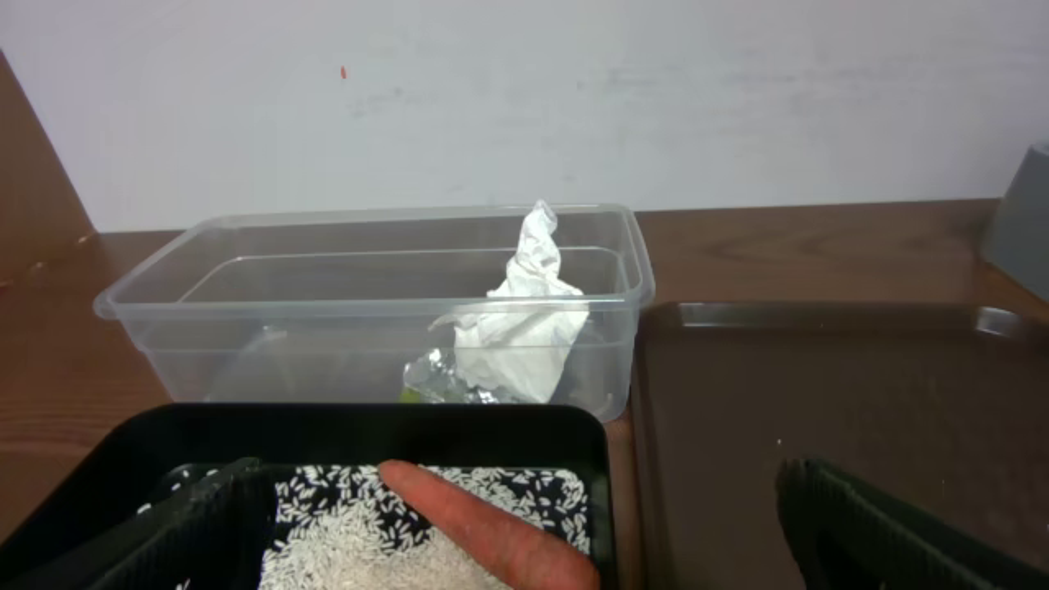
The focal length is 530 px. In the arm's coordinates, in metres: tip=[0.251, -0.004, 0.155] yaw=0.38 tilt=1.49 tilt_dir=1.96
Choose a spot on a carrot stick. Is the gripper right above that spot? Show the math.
Carrot stick: at (490, 525)
Spot straight below the gripper: below the image
Error right in the image ≈ -0.021 m
Error up in the image ≈ 0.092 m
Image right, in the arm's axes = (cos(yaw), sin(yaw)) = (cos(0.38), sin(0.38)) = (0.929, 0.371)
Image up, in the arm's axes = (-sin(yaw), cos(yaw)) = (-0.371, 0.929)
Move = error right × image right + error up × image up = -0.021 × (0.929, 0.371) + 0.092 × (-0.371, 0.929) = (-0.054, 0.078) m
Target = tip + move = (0.251, -0.004) + (-0.054, 0.078) = (0.197, 0.074) m
Distance to move = √((-0.054)² + 0.078²) = 0.095 m
Lined up (within 0.02 m)? 0.095 ≥ 0.02, so no
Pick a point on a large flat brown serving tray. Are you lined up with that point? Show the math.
Large flat brown serving tray: at (820, 408)
Spot straight below the gripper: below the image
Error right in the image ≈ 0.180 m
Error up in the image ≈ 0.186 m
Image right, in the arm's axes = (cos(yaw), sin(yaw)) = (cos(0.38), sin(0.38)) = (0.929, 0.371)
Image up, in the arm's axes = (-sin(yaw), cos(yaw)) = (-0.371, 0.929)
Move = error right × image right + error up × image up = 0.180 × (0.929, 0.371) + 0.186 × (-0.371, 0.929) = (0.098, 0.240) m
Target = tip + move = (0.251, -0.004) + (0.098, 0.240) = (0.349, 0.236) m
Distance to move = √(0.098² + 0.240²) = 0.259 m
Lined up (within 0.02 m)? 0.259 ≥ 0.02, so no
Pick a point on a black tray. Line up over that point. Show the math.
Black tray: at (113, 476)
Spot straight below the gripper: below the image
Error right in the image ≈ -0.228 m
Error up in the image ≈ 0.128 m
Image right, in the arm's axes = (cos(yaw), sin(yaw)) = (cos(0.38), sin(0.38)) = (0.929, 0.371)
Image up, in the arm's axes = (-sin(yaw), cos(yaw)) = (-0.371, 0.929)
Move = error right × image right + error up × image up = -0.228 × (0.929, 0.371) + 0.128 × (-0.371, 0.929) = (-0.259, 0.034) m
Target = tip + move = (0.251, -0.004) + (-0.259, 0.034) = (-0.008, 0.030) m
Distance to move = √((-0.259)² + 0.034²) = 0.261 m
Lined up before moving (within 0.02 m)? 0.261 ≥ 0.02, so no
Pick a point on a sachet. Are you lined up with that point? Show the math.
Sachet: at (430, 381)
Spot straight below the gripper: below the image
Error right in the image ≈ -0.062 m
Error up in the image ≈ 0.180 m
Image right, in the arm's axes = (cos(yaw), sin(yaw)) = (cos(0.38), sin(0.38)) = (0.929, 0.371)
Image up, in the arm's axes = (-sin(yaw), cos(yaw)) = (-0.371, 0.929)
Move = error right × image right + error up × image up = -0.062 × (0.929, 0.371) + 0.180 × (-0.371, 0.929) = (-0.124, 0.144) m
Target = tip + move = (0.251, -0.004) + (-0.124, 0.144) = (0.127, 0.140) m
Distance to move = √((-0.124)² + 0.144²) = 0.190 m
Lined up (within 0.02 m)? 0.190 ≥ 0.02, so no
